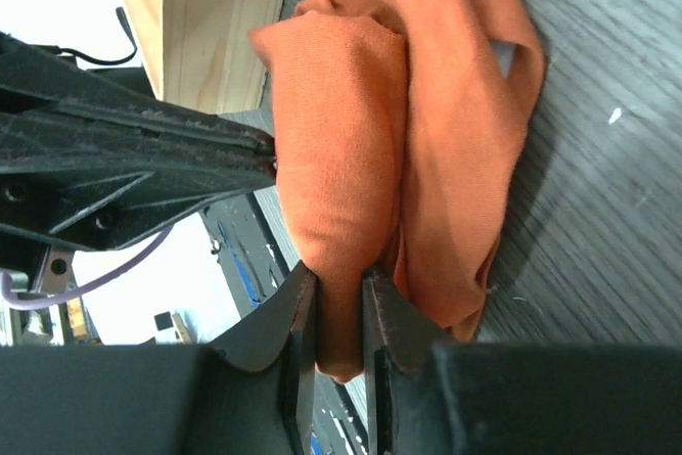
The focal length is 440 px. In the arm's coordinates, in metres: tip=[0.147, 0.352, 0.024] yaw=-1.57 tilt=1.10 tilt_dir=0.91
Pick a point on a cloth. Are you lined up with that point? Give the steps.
Cloth: at (400, 111)
Going straight down, the gripper lands at: (383, 257)
Offset right in the image ≈ 0.022 m
Offset up in the image ≈ 0.053 m
Image right, in the arm's axes = (cos(yaw), sin(yaw)) = (cos(-1.57), sin(-1.57)) = (0.001, -1.000)
Image up, in the arm's axes = (-sin(yaw), cos(yaw)) = (1.000, 0.001)
Move = offset right × image right + offset up × image up = 0.022 × (0.001, -1.000) + 0.053 × (1.000, 0.001) = (0.053, -0.022) m
New position = tip + move = (0.147, 0.352) + (0.053, -0.022) = (0.200, 0.330) m
Distance to move = √(0.053² + (-0.022)²) = 0.057 m
Lined up (within 0.02 m)? 0.057 ≥ 0.02, so no
